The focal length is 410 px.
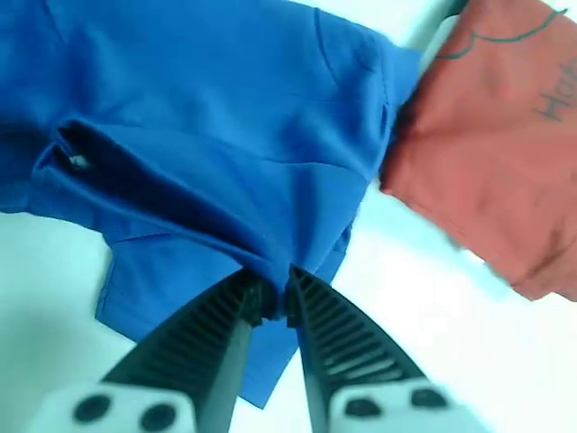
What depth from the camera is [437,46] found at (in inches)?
9.46

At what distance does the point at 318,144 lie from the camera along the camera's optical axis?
0.214m

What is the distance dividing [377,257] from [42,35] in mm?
215

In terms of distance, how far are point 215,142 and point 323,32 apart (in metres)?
0.083

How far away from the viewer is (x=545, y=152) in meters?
0.223

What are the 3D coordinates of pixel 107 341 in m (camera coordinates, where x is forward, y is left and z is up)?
(0.220, 0.102, -0.067)

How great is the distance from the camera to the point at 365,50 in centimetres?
21.6

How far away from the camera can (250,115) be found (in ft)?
0.705

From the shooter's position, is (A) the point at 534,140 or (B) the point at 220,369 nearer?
(B) the point at 220,369

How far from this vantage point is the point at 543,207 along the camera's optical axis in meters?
0.231

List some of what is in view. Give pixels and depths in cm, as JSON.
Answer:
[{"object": "folded red shirt", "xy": [497, 153], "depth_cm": 22.0}]

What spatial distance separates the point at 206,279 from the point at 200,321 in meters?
0.120

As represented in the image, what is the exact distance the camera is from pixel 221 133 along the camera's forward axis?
0.210 meters

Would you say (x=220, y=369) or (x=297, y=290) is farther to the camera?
(x=297, y=290)

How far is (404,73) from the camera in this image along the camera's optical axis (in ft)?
0.727

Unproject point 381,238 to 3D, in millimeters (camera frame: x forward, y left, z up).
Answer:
(251, -52, -13)

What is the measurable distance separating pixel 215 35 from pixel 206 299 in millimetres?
154

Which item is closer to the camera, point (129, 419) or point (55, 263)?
point (129, 419)
